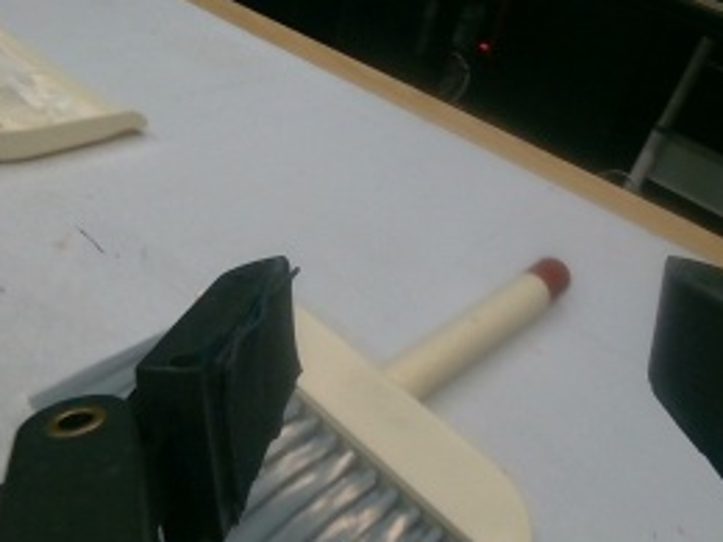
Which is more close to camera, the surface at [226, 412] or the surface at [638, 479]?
surface at [226, 412]

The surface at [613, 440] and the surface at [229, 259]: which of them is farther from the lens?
surface at [229, 259]

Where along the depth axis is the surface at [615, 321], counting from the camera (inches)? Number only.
13.0

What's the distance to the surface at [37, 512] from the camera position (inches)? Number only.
2.3

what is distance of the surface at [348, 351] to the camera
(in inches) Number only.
9.6

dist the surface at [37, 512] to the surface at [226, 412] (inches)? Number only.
0.8

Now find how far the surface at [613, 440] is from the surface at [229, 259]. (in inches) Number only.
7.9

